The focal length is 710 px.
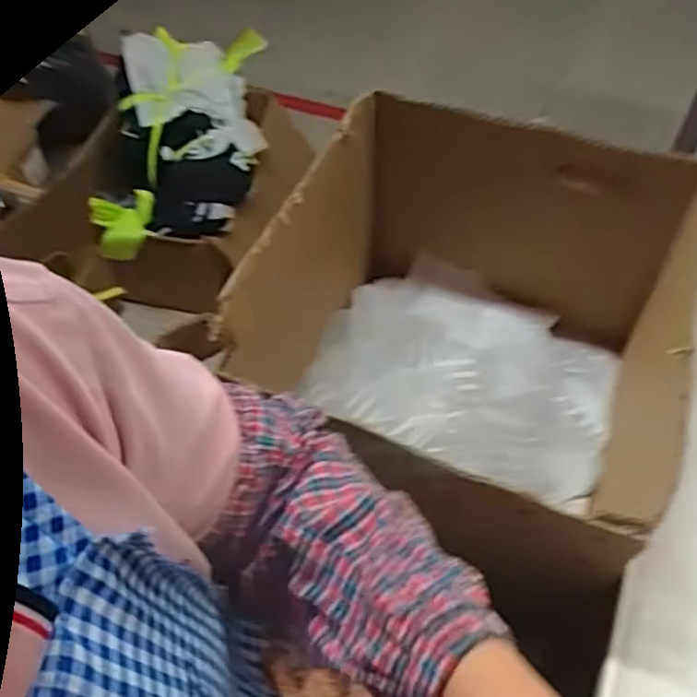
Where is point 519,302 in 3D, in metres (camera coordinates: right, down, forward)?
(0.221, -0.059, 0.921)

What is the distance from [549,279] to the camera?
2.864 feet

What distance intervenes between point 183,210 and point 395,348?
2.561ft

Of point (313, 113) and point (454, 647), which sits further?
point (313, 113)

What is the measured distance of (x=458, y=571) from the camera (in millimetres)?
322

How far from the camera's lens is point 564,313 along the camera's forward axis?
0.904 metres

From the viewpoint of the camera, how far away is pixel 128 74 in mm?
1611

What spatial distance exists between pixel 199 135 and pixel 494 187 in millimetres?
927

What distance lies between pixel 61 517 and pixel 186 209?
4.197 feet

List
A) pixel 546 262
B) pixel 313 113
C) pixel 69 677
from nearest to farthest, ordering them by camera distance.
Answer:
pixel 69 677 < pixel 546 262 < pixel 313 113

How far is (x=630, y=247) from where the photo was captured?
30.81 inches

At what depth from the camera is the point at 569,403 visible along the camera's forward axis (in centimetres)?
80.6

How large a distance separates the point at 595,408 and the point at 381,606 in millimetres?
563

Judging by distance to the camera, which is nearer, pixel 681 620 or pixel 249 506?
pixel 249 506

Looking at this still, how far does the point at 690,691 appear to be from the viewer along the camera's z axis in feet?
1.564

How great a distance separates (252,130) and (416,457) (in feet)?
4.007

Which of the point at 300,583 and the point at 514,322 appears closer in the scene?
the point at 300,583

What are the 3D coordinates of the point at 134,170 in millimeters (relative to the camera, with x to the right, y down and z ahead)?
(-499, -416, 1658)

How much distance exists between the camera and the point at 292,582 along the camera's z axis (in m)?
0.339

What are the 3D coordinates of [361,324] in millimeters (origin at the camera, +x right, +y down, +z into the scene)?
(16, -29, 852)

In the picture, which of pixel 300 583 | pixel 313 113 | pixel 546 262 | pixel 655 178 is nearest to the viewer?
pixel 300 583

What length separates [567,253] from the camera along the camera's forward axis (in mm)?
825

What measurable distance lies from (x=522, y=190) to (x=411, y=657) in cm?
58.6
